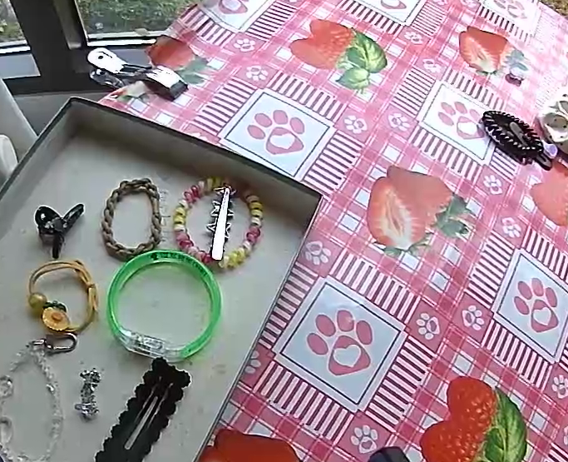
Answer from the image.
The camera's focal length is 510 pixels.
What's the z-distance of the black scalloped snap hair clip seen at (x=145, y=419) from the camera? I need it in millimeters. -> 304 millimetres, roughly.
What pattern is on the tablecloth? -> It has strawberries and paw prints over pink and white checks and stripes.
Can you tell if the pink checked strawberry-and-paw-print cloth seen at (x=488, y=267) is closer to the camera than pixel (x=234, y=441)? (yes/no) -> no
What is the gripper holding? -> Nothing that can be seen
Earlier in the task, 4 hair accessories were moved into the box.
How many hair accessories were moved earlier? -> 4 hair accessories
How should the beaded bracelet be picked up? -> Gently, without stretching it
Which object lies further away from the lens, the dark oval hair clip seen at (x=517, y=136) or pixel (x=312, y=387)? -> the dark oval hair clip seen at (x=517, y=136)
